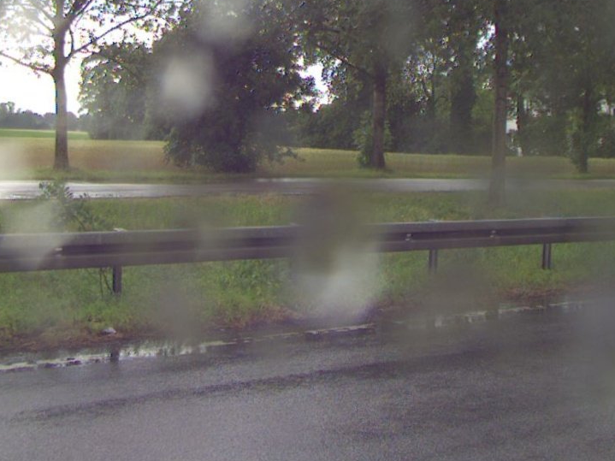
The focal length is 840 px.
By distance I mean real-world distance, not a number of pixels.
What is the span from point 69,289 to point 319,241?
250cm

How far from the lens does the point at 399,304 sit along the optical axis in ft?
27.7

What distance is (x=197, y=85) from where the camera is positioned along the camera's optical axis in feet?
93.1

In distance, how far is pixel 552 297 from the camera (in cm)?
953

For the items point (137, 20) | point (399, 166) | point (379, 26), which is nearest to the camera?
point (379, 26)

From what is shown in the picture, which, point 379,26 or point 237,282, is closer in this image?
point 237,282

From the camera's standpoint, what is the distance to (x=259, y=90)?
28.3 meters

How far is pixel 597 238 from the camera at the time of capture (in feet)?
45.8

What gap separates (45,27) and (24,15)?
3.16 ft

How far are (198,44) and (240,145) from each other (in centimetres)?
476

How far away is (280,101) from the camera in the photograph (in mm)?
30441

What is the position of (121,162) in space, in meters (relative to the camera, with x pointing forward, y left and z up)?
(29.61, 6.73, 2.30)

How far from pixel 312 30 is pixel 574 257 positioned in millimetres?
23675

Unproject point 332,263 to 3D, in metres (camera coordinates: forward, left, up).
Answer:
(10.67, -0.28, -0.39)

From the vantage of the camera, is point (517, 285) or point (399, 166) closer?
point (517, 285)

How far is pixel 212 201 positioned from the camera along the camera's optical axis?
17119 mm

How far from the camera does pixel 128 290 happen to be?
7.90 meters

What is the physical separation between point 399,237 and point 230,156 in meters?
21.8

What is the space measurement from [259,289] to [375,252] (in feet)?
9.83

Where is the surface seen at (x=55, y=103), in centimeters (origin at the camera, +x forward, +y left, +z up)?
(2501, 777, 375)

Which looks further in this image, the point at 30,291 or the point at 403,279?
the point at 403,279

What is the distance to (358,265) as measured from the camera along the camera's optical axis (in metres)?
10.8

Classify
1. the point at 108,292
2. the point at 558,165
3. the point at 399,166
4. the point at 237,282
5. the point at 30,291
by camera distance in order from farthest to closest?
1. the point at 558,165
2. the point at 399,166
3. the point at 237,282
4. the point at 30,291
5. the point at 108,292
